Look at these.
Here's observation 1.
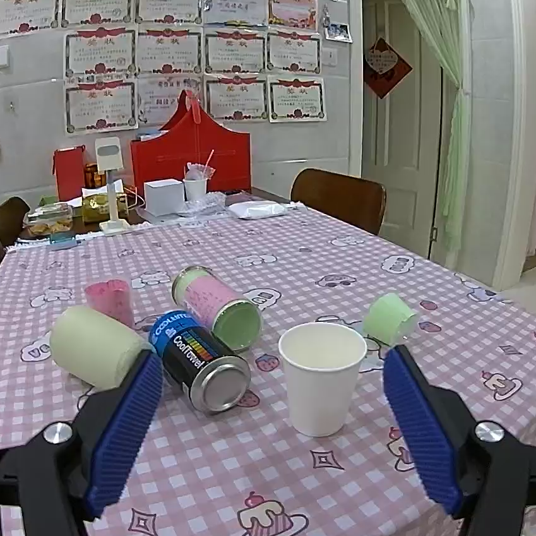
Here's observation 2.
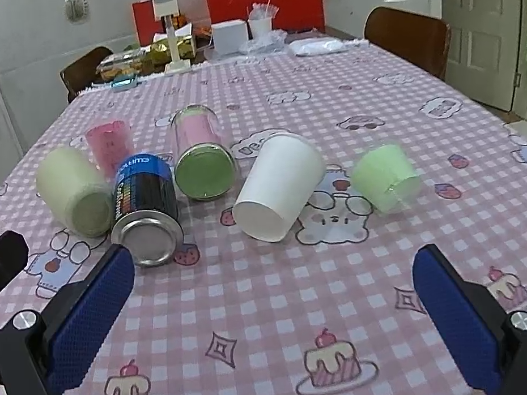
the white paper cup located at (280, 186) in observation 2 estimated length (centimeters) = 10.5
